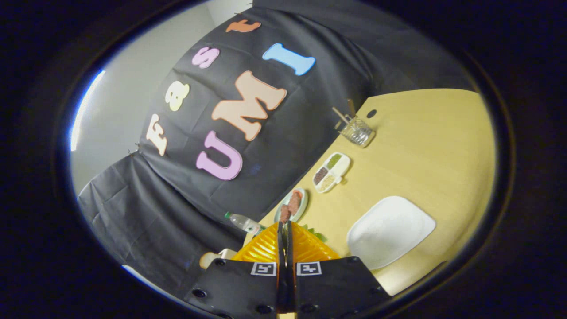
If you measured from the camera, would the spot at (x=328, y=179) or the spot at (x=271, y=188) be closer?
the spot at (x=328, y=179)
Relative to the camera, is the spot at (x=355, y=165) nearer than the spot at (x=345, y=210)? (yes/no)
no
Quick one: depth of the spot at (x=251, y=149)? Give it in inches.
about 32.9 inches
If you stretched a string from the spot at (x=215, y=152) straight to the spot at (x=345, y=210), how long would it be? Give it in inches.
about 32.1 inches
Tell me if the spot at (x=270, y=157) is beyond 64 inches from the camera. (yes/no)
no
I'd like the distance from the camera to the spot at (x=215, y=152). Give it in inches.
about 33.0 inches
